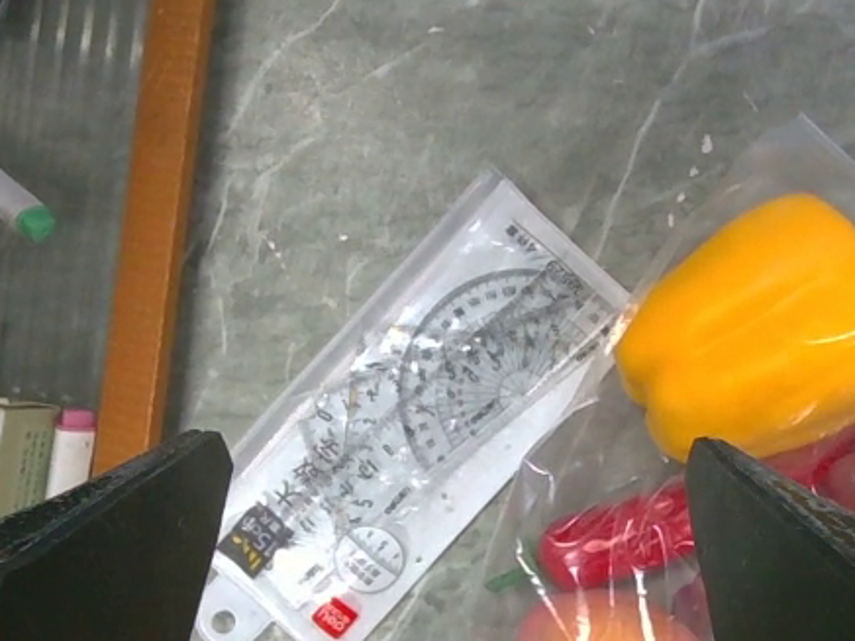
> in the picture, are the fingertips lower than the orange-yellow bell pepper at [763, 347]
Yes.
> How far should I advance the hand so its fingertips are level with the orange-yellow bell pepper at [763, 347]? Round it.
7 centimetres ahead.
